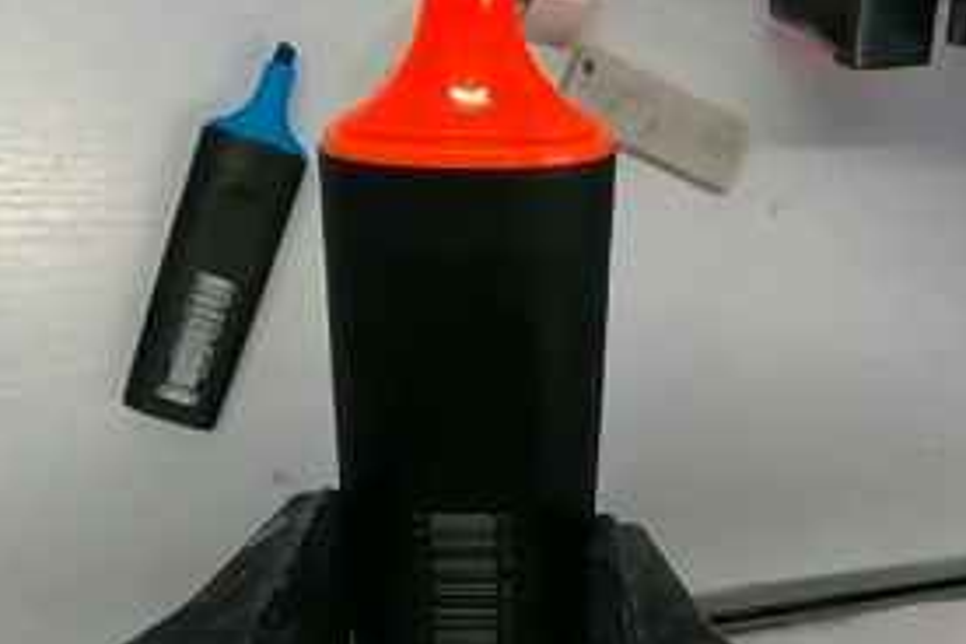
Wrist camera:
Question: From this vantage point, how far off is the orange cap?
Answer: 12.1 cm.

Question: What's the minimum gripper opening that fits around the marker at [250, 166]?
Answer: 2.7 cm.

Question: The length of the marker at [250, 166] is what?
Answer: 9.8 cm.

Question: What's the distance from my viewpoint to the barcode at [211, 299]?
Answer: 34.2 cm.

